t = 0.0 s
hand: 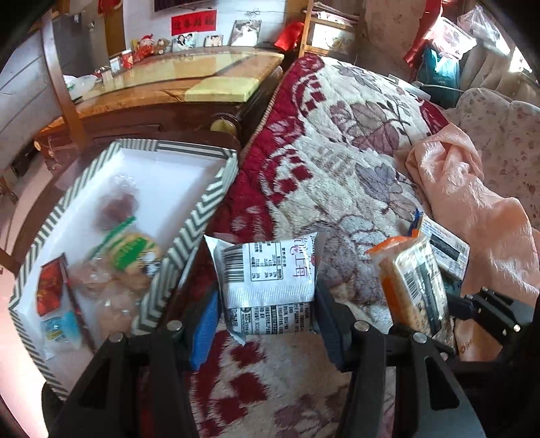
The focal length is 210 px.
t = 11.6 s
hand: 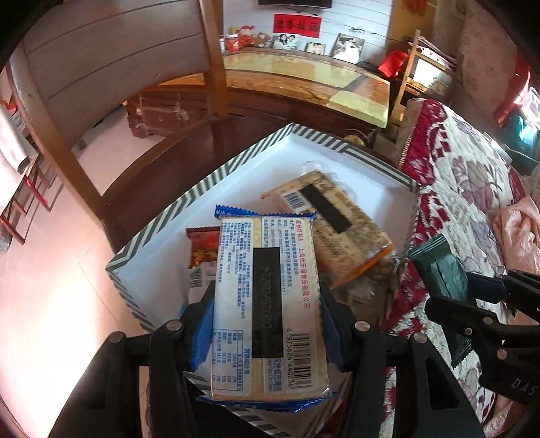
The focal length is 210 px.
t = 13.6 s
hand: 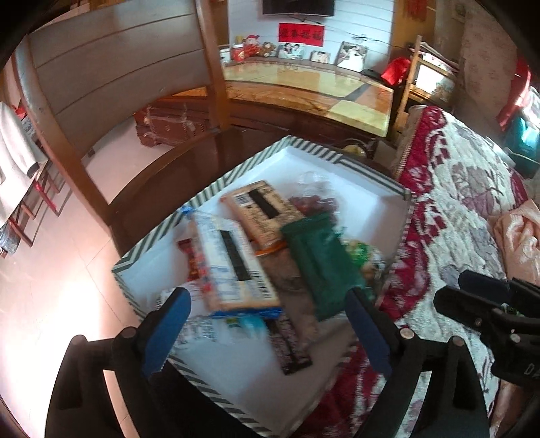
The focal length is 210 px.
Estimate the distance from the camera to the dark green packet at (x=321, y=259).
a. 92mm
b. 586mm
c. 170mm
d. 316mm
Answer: c.
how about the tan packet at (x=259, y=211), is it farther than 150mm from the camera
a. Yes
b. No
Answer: a.
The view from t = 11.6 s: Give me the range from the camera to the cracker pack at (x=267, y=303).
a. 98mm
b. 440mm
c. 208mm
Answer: a.
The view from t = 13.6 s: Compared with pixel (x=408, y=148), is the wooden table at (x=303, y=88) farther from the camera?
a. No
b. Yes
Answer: b.
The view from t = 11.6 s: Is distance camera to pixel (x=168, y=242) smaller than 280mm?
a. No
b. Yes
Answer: b.
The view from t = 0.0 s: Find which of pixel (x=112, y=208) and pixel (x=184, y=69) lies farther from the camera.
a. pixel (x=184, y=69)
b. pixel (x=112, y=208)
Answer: a.
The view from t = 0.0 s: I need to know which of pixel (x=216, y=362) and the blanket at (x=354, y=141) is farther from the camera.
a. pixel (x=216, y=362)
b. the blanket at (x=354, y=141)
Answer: b.
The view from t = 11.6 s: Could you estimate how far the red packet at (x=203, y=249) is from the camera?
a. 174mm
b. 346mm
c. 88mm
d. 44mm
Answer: a.
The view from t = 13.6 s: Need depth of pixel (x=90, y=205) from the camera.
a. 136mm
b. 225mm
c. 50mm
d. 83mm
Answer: b.
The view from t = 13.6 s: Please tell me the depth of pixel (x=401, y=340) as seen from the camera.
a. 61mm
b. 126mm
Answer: a.
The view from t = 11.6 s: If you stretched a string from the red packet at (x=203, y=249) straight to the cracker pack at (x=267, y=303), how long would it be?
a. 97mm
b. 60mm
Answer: a.
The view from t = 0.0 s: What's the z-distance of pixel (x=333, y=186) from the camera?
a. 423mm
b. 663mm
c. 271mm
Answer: c.
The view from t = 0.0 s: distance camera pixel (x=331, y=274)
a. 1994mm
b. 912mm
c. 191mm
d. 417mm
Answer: c.
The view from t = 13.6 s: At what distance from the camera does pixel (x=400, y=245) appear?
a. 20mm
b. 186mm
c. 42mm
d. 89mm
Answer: b.
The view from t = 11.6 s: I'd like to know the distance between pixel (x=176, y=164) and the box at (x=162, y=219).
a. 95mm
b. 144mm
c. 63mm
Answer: b.
